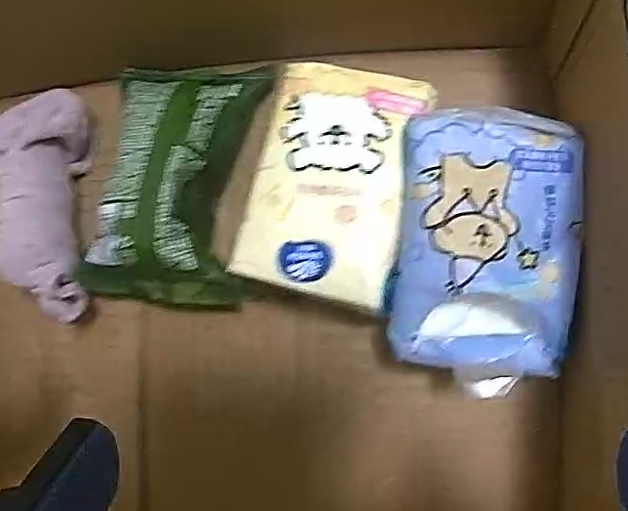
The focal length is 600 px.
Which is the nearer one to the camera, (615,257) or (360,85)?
(615,257)

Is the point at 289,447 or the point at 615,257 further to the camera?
the point at 289,447

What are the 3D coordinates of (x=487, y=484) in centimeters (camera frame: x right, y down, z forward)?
(7.4, 9.9, 24.2)

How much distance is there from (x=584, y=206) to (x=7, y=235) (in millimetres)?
249

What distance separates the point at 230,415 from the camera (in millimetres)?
270

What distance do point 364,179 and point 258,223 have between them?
0.044 m

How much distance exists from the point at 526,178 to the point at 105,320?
8.10 inches

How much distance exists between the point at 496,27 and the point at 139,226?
17.3 centimetres

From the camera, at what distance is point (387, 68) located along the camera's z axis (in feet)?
0.884

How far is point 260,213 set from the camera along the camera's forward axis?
232 mm

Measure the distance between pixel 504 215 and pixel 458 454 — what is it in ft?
0.351

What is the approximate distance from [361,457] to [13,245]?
18.6 centimetres

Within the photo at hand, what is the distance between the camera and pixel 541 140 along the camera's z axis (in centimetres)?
20.7

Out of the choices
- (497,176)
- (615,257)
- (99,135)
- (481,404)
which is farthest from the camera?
(99,135)

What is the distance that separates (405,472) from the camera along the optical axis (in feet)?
0.821

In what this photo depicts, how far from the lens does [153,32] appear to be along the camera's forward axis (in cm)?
25.7

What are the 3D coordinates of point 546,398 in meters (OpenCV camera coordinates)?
(0.099, 0.062, 0.242)

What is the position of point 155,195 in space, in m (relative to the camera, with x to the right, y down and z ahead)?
(-0.064, -0.024, 0.238)

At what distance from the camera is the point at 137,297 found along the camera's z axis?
0.276 meters

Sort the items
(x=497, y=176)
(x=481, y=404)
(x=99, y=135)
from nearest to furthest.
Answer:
(x=497, y=176), (x=481, y=404), (x=99, y=135)

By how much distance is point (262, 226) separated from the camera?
0.756ft

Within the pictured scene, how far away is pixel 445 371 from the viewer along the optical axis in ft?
0.827

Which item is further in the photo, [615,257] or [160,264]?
[160,264]
